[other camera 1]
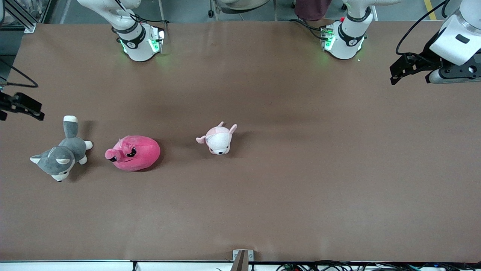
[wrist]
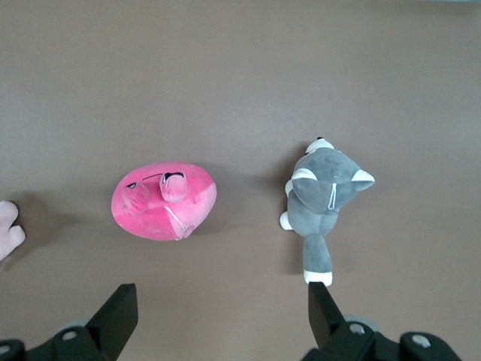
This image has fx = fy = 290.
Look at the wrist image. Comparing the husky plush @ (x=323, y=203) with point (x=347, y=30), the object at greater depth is point (x=347, y=30).
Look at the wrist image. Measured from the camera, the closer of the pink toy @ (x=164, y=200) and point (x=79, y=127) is the pink toy @ (x=164, y=200).
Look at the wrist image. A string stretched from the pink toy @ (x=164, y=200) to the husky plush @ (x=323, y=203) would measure 0.266 m.
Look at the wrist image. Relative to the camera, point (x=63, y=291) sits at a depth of 0.626 m.
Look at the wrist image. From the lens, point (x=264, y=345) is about 0.665 m away.
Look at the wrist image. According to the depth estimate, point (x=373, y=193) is 0.644 m from the camera.
